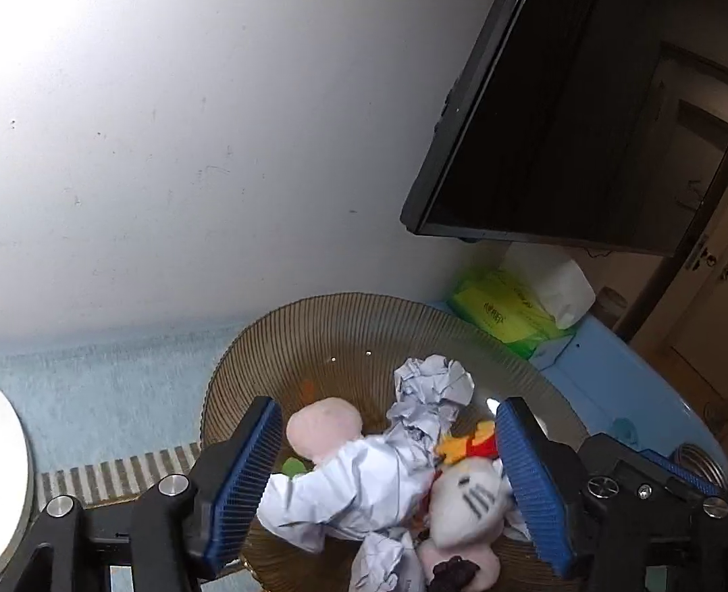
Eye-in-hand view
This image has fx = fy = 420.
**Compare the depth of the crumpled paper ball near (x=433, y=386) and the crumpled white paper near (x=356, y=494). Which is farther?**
the crumpled paper ball

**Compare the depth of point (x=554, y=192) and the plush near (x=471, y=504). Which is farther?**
point (x=554, y=192)

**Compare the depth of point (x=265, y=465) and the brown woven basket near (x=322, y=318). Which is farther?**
the brown woven basket near (x=322, y=318)

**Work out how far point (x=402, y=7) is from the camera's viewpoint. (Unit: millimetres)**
238 millimetres

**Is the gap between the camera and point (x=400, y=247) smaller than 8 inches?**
no

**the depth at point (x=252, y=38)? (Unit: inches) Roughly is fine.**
8 inches

